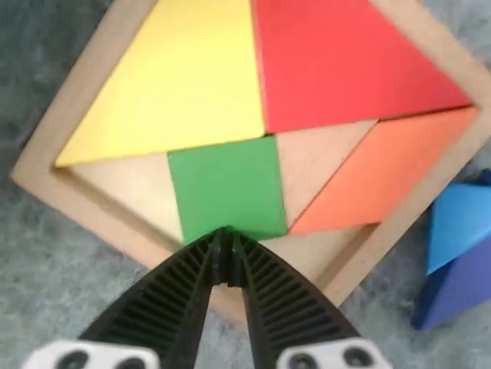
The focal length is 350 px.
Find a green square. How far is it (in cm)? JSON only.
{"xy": [227, 185], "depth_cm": 11.5}
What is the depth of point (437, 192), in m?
0.120
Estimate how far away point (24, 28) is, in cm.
10.9
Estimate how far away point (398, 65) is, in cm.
10.9
